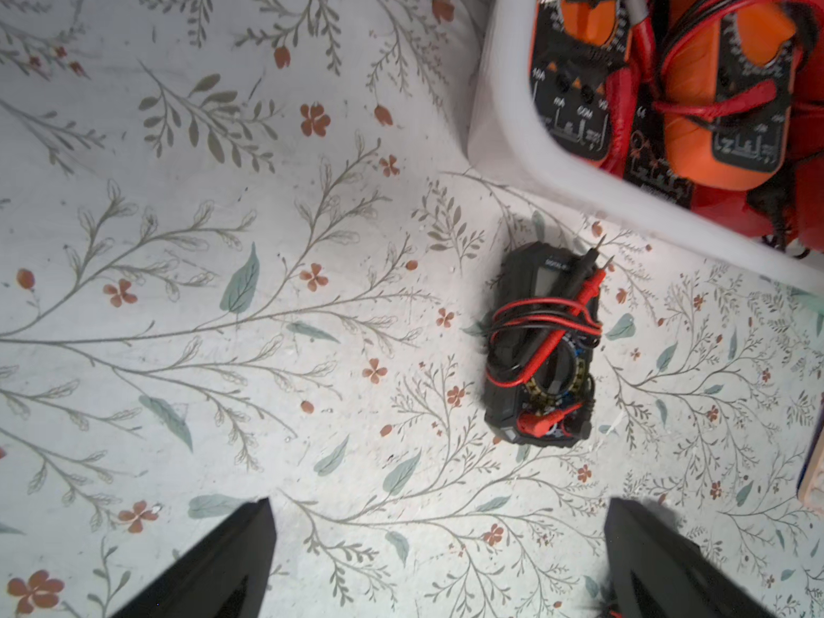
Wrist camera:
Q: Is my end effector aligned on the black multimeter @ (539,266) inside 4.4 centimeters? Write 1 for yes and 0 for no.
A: 0
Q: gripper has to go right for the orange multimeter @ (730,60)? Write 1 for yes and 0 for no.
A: 1
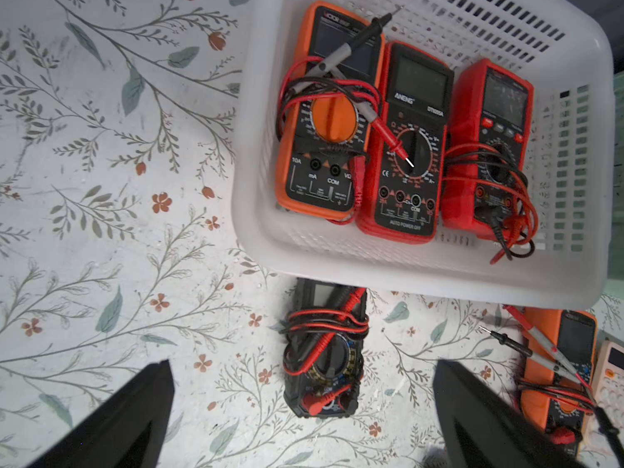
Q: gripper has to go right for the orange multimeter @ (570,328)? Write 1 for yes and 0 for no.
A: 1
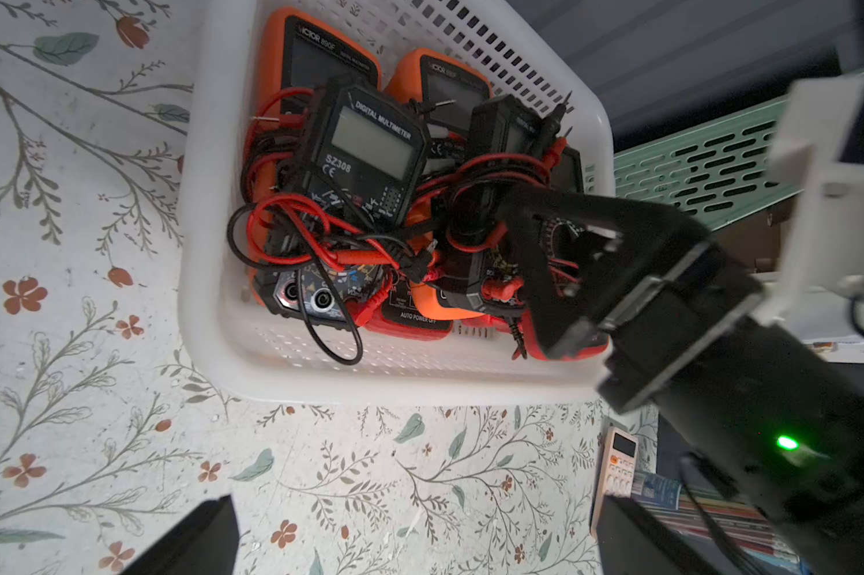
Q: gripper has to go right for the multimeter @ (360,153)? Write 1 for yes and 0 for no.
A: 0
